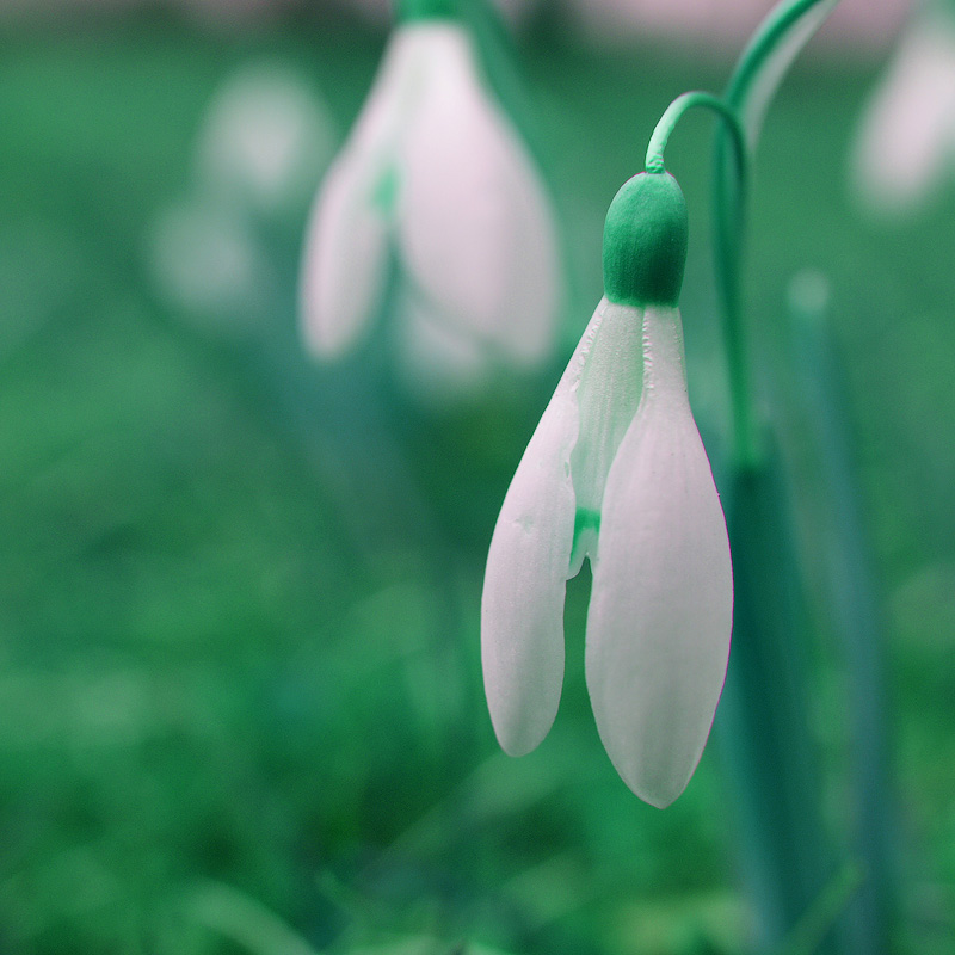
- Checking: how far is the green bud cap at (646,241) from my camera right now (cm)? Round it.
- Approximately 6 centimeters
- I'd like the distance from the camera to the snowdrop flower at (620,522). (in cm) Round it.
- Approximately 6 centimeters
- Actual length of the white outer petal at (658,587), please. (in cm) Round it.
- Approximately 2 centimeters
